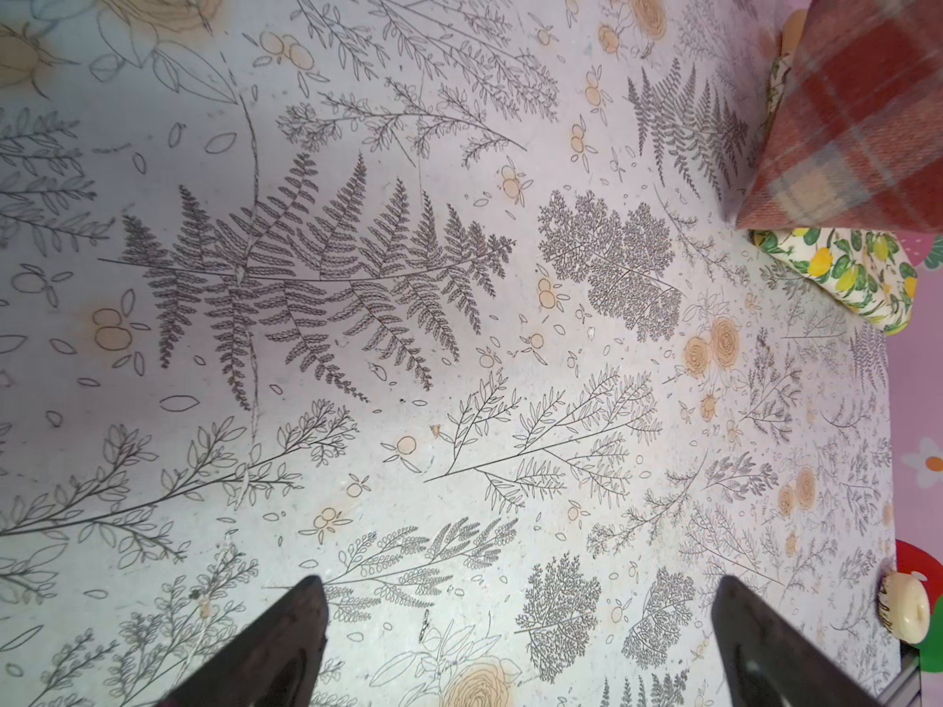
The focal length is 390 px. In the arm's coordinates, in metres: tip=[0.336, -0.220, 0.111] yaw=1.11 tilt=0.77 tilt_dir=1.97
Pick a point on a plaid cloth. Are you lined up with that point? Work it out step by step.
Plaid cloth: at (941, 116)
Spot straight below the gripper: (397, 509)
Error right in the image ≈ 0.277 m
Error up in the image ≈ 0.201 m
Image right, in the arm's axes = (cos(yaw), sin(yaw)) = (cos(1.11), sin(1.11)) = (0.445, 0.896)
Image up, in the arm's axes = (-sin(yaw), cos(yaw)) = (-0.896, 0.445)
Move = error right × image right + error up × image up = 0.277 × (0.445, 0.896) + 0.201 × (-0.896, 0.445) = (-0.057, 0.338) m
New position = tip + move = (0.336, -0.220) + (-0.057, 0.338) = (0.279, 0.118) m
Length of the move = √((-0.057)² + 0.338²) = 0.343 m
Lined up (within 0.02 m)? 0.343 ≥ 0.02, so no
